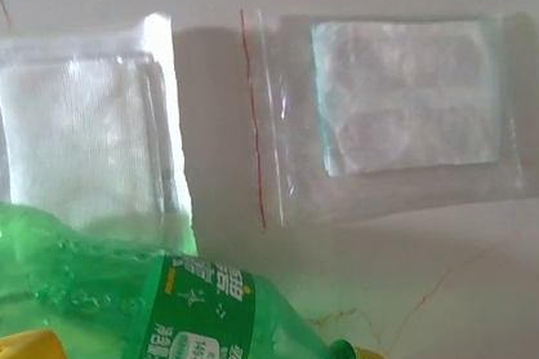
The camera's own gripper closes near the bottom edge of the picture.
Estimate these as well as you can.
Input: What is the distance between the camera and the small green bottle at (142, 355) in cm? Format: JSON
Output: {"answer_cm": 14}
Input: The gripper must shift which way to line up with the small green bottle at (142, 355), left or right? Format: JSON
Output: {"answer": "left"}
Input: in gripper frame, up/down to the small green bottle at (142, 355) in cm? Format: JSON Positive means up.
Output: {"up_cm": -4}
